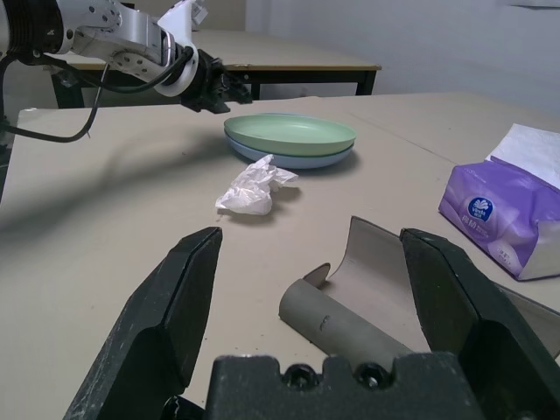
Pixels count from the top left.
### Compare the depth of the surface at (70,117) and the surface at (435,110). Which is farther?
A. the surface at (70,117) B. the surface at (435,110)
B.

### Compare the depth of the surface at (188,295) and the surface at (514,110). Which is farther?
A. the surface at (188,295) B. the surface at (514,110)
B.

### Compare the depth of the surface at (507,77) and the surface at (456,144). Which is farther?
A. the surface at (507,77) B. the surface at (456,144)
A.

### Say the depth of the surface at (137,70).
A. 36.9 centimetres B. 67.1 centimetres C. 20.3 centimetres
A.

